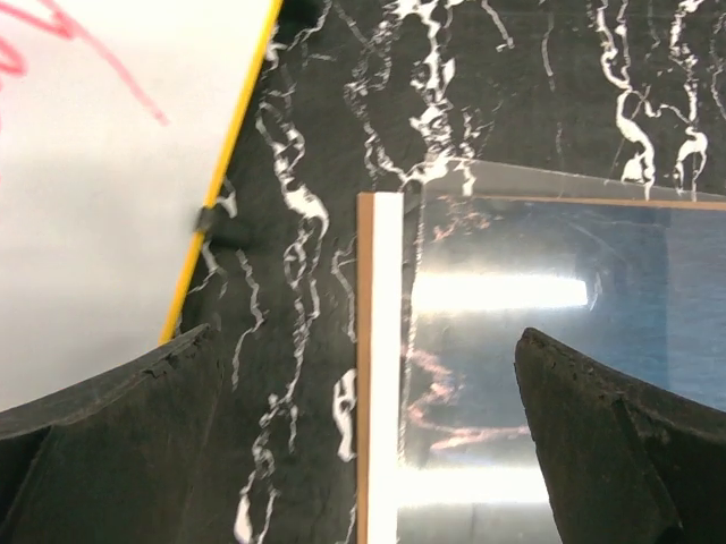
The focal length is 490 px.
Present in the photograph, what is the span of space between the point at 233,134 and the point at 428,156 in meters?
0.118

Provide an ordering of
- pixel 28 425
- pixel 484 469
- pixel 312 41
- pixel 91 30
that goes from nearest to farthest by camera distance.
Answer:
pixel 28 425 < pixel 91 30 < pixel 484 469 < pixel 312 41

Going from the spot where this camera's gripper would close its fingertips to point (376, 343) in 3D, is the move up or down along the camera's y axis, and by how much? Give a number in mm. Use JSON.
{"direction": "down", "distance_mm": 23}

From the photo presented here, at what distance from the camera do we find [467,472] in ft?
0.937

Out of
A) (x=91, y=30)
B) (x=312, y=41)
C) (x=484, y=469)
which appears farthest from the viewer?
(x=312, y=41)

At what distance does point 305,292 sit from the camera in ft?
0.962

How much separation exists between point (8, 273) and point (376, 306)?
178mm

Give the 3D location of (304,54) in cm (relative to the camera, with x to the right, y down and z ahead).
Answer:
(-3.6, -13.6, 30.9)

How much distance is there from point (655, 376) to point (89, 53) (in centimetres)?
35.0

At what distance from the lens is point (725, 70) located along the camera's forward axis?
1.079 feet

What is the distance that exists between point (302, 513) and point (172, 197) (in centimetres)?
19.0

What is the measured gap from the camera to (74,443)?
7.7 cm

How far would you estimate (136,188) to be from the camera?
0.775 feet

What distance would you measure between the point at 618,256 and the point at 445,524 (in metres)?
0.196

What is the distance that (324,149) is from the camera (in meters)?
0.303

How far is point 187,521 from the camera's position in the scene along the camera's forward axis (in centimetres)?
27.6

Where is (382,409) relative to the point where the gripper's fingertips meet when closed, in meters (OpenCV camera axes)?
(0.010, 0.061, 0.136)

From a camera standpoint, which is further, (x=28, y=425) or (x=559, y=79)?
(x=559, y=79)

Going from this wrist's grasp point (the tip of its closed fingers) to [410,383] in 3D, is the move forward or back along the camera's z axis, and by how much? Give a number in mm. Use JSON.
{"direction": "forward", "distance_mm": 139}

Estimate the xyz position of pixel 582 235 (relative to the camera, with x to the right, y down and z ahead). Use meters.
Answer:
(0.140, -0.023, 0.307)

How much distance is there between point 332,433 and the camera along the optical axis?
286 mm

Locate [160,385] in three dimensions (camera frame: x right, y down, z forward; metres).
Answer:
(-0.044, 0.025, 0.107)

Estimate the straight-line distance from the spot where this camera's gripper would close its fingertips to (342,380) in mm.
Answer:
148

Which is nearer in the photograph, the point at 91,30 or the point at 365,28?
the point at 91,30

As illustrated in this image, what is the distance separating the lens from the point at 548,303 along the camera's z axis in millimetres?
300

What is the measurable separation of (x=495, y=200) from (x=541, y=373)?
0.648 ft

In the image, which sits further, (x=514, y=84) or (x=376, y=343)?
(x=514, y=84)
